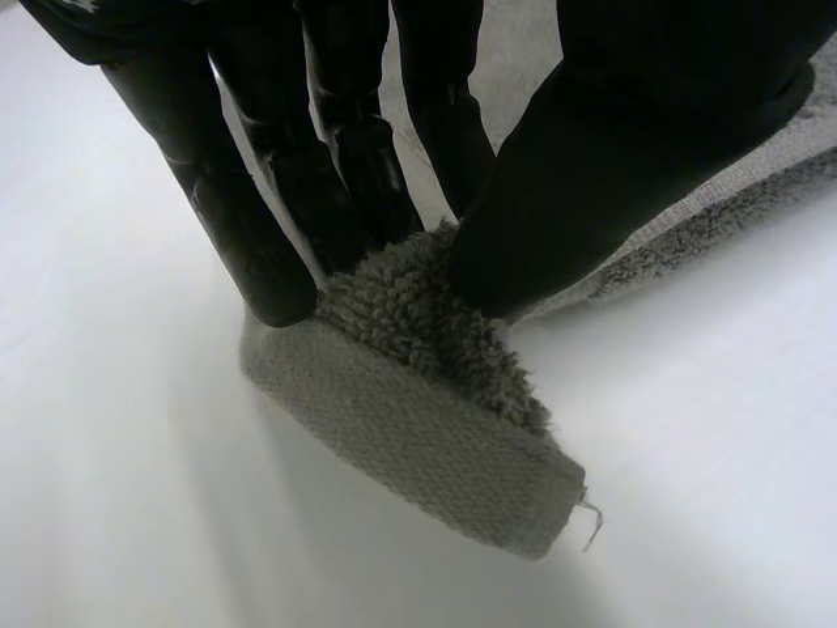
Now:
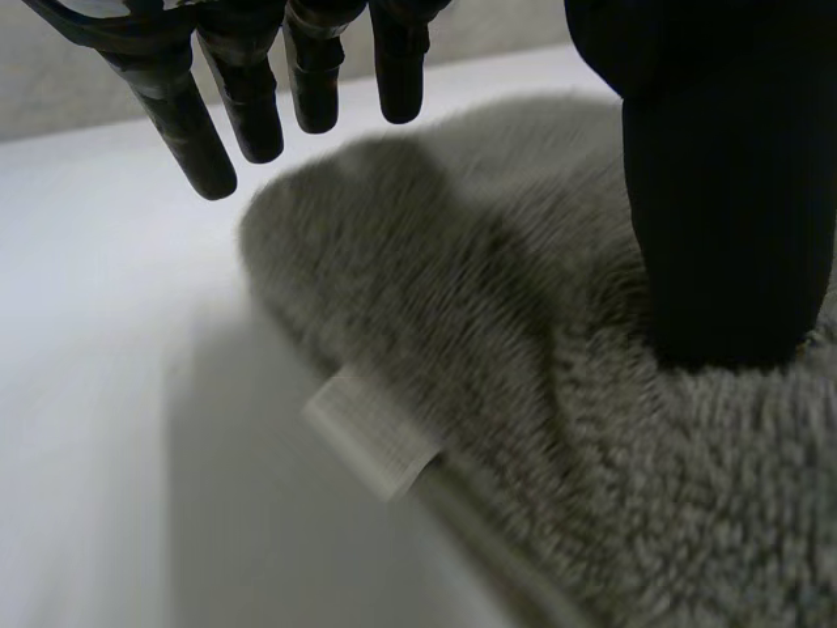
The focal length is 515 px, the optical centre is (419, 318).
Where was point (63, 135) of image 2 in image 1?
out of view
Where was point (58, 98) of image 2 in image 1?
out of view
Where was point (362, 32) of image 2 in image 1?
out of view
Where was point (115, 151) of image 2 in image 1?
out of view
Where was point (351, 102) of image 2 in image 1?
out of view
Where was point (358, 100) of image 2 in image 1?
out of view
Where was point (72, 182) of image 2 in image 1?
out of view
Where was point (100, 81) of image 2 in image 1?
out of view
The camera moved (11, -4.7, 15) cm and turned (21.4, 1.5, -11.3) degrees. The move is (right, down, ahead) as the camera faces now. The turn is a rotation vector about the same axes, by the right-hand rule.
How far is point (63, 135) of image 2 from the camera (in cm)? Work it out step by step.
Match in image 1: out of view, so can't triangulate
Estimated depth ~ 54.6 cm
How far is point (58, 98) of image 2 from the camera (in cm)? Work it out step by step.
Match in image 1: out of view, so can't triangulate
Estimated depth ~ 54.5 cm
